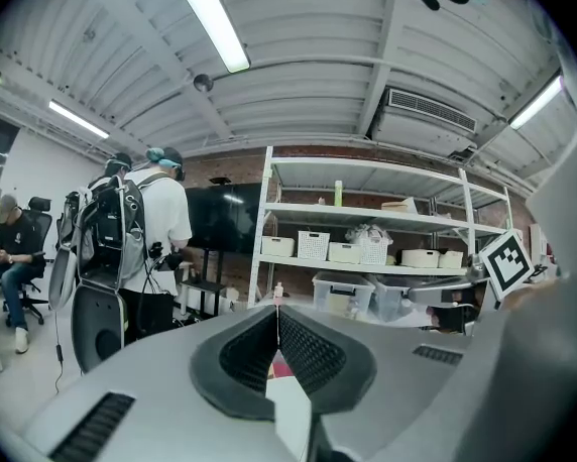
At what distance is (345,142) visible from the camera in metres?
1.809

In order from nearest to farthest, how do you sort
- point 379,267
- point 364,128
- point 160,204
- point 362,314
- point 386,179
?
point 160,204
point 362,314
point 379,267
point 386,179
point 364,128

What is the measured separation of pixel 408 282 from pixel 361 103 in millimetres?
2065

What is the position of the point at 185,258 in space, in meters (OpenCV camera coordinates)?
(-1.486, 0.401, 1.893)

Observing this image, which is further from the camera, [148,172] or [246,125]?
[246,125]

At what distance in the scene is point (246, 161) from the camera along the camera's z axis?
204.1 cm

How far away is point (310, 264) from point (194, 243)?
1.263m

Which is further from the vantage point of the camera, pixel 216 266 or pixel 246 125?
pixel 246 125

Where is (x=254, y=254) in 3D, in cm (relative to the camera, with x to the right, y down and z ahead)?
(-26.5, 18.8, 116.5)

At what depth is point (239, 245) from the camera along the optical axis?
140.0cm

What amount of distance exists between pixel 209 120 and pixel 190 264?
2053 mm

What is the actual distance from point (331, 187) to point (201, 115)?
2.185 m

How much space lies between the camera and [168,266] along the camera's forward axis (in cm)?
59.2

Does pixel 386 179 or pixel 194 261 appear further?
pixel 194 261

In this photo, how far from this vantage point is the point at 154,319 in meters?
0.500

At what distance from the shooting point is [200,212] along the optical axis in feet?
4.974

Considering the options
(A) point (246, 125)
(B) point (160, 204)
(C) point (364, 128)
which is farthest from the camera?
(A) point (246, 125)

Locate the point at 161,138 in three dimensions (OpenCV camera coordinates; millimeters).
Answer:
(-2429, -1834, 2129)

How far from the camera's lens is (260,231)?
1189mm

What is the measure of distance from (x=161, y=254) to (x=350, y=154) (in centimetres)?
222.8

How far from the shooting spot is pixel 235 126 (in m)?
2.061

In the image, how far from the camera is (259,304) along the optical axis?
119.2cm

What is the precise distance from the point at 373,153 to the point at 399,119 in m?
0.580
